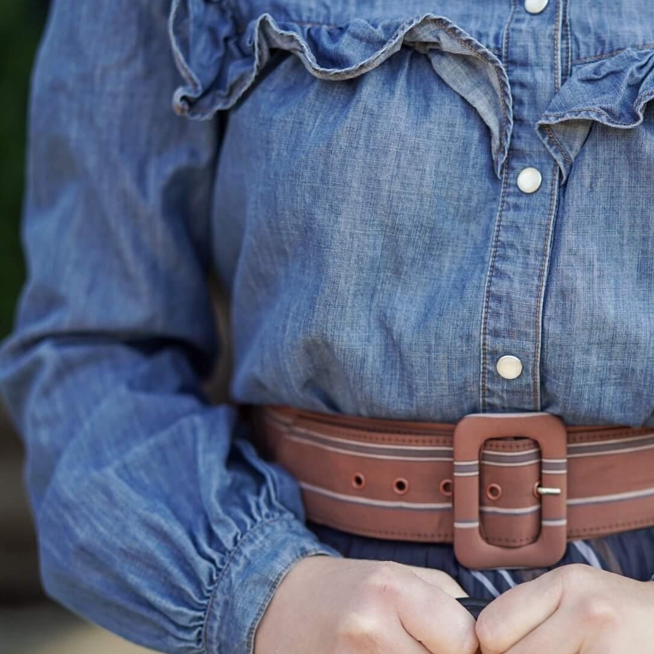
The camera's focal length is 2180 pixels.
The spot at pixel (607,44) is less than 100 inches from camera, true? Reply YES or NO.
YES.

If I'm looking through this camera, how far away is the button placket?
42.5 inches.

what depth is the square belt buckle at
42.7 inches, roughly.

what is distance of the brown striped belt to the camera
42.6 inches, roughly.

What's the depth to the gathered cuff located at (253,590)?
Roughly 42.2 inches.

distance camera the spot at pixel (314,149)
The depth is 42.6 inches.

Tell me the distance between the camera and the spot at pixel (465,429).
I'd estimate 42.3 inches.

